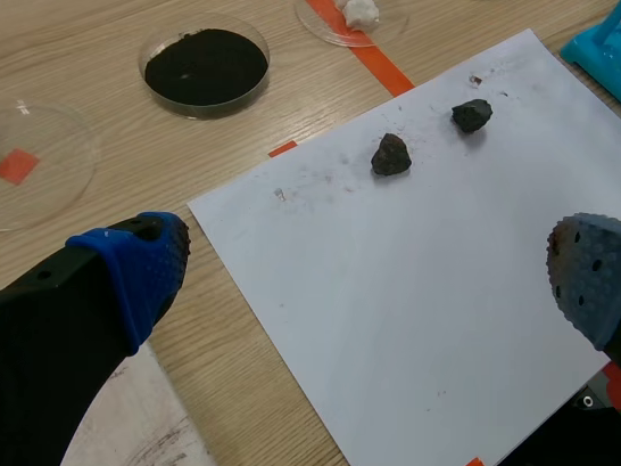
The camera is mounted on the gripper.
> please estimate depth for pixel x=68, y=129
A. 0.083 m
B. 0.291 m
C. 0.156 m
B. 0.291 m
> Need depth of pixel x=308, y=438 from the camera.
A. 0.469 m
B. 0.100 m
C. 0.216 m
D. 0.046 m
C. 0.216 m
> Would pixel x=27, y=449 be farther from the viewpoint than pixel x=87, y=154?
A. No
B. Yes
A. No
